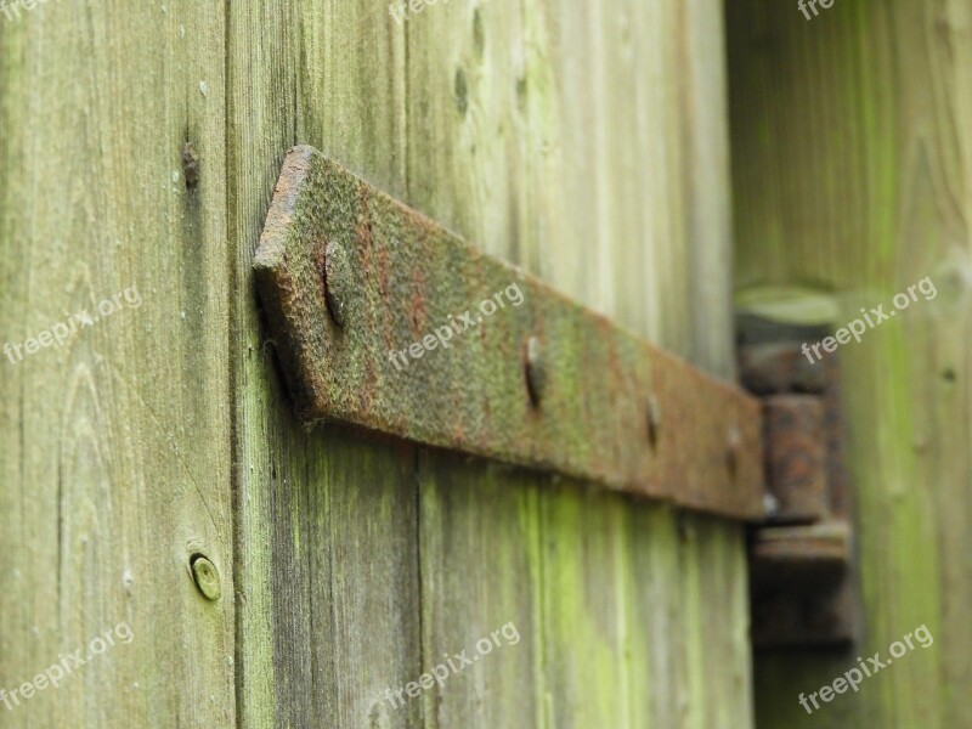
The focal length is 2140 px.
Tell me how long the screw head at (x=535, y=371) is, end to end. In millimetres, please.
20
So how far away from us is the screw head at (x=535, y=371) in this picture (millimetres)?
618
